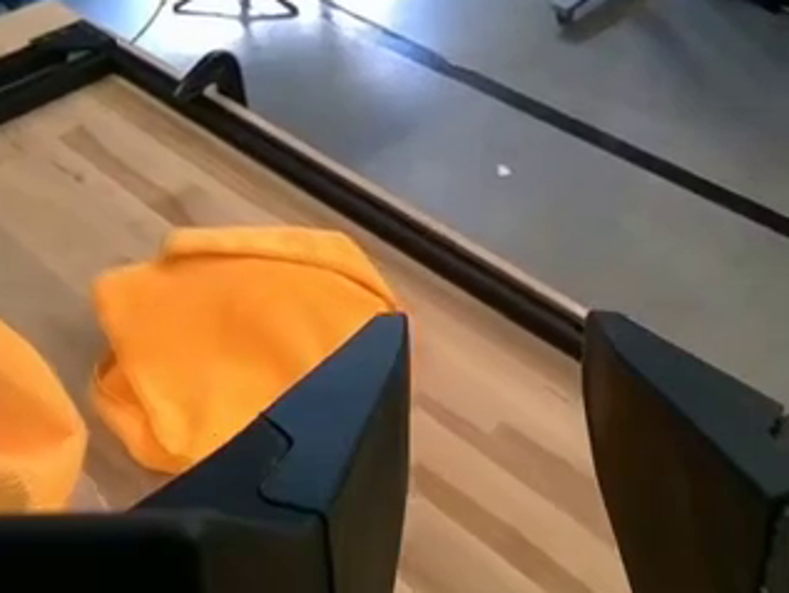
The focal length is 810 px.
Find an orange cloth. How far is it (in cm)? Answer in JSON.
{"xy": [225, 317], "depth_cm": 50.8}
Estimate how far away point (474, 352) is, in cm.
54.6
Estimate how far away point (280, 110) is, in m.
2.281
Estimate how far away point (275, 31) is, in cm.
263.1
